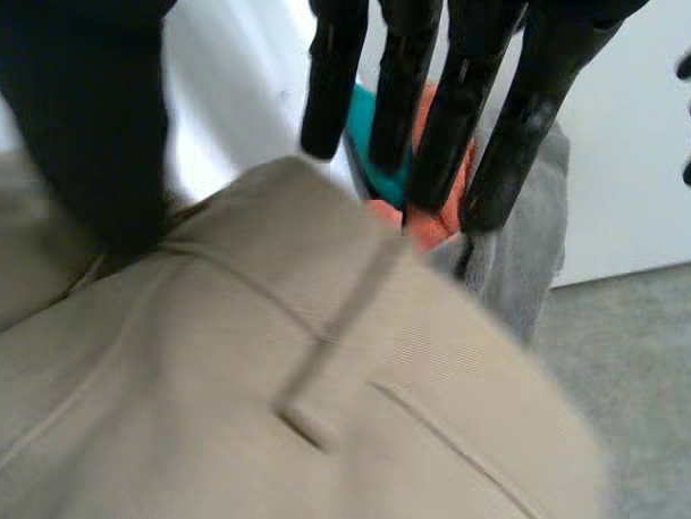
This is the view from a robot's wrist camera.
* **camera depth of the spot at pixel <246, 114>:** 0.299 m
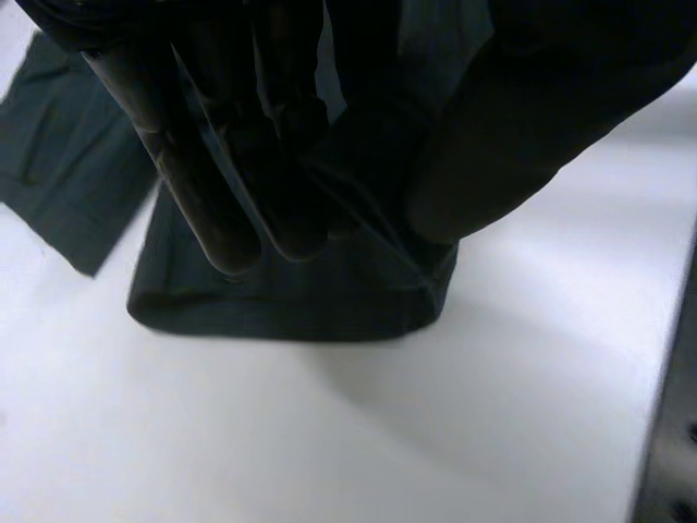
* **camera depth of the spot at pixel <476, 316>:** 0.217 m
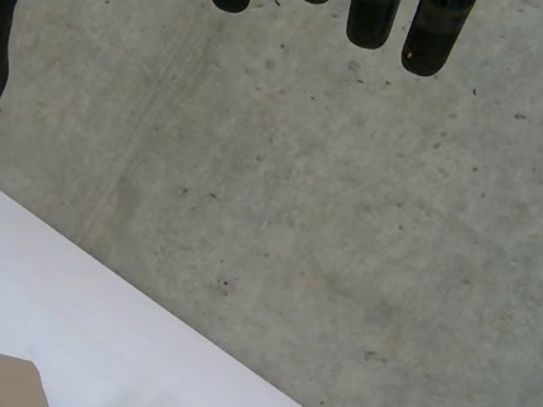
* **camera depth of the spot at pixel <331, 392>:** 0.661 m
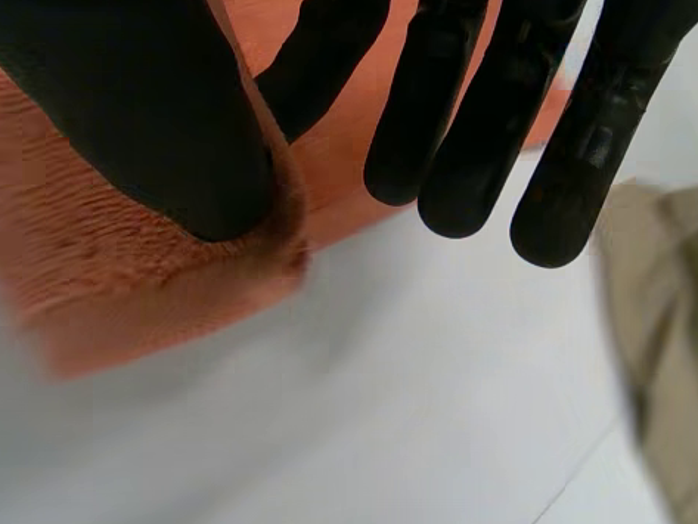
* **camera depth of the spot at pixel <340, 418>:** 0.209 m
